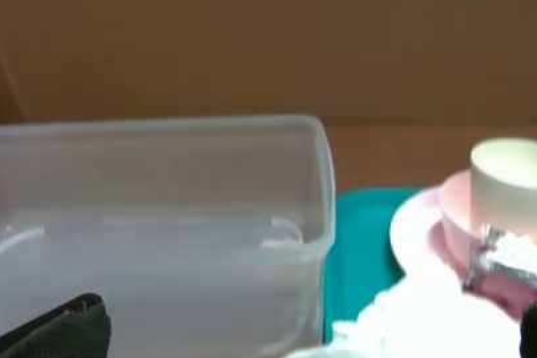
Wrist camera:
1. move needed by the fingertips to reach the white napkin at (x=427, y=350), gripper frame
2.4 inches to the right, 5.0 inches down, 4.0 inches forward.
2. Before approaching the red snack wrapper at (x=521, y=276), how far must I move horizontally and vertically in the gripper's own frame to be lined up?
5.2 inches to the right, 4.4 inches down.
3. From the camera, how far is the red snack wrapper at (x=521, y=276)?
Approximately 10.8 inches.
